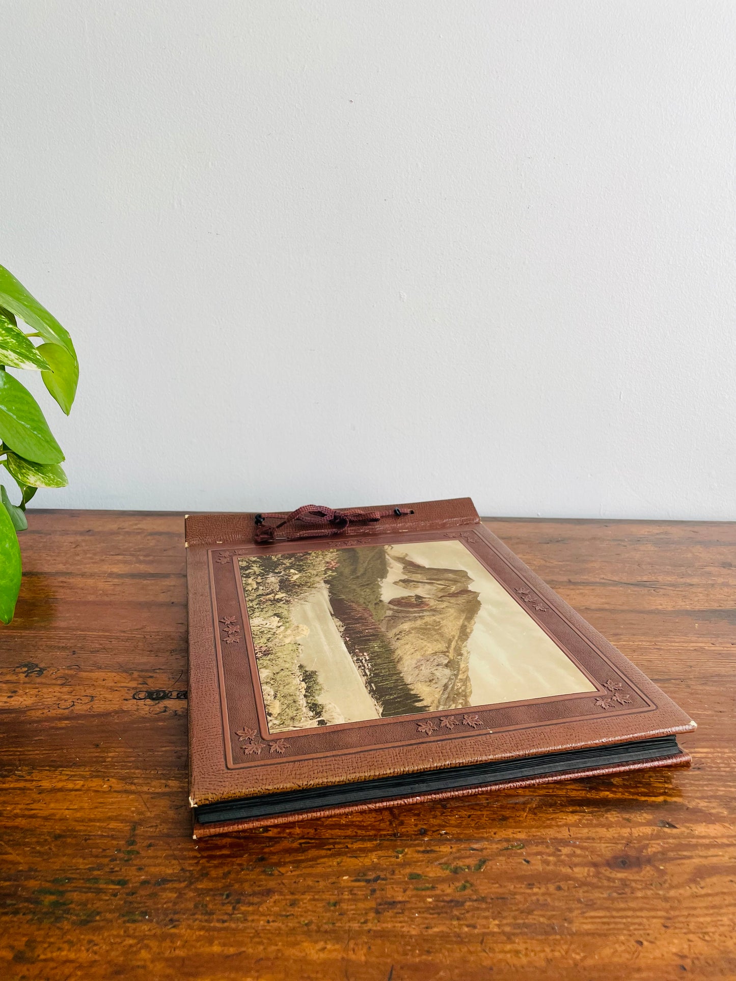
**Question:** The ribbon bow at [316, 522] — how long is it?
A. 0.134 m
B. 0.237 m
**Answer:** A.

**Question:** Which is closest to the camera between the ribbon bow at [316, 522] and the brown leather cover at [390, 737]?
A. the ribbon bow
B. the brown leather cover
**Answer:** B.

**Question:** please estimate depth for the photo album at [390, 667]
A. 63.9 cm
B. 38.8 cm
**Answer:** A.

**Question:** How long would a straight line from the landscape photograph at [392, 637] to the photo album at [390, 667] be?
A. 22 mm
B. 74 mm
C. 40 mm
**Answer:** C.

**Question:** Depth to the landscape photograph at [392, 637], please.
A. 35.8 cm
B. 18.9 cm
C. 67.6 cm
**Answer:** C.

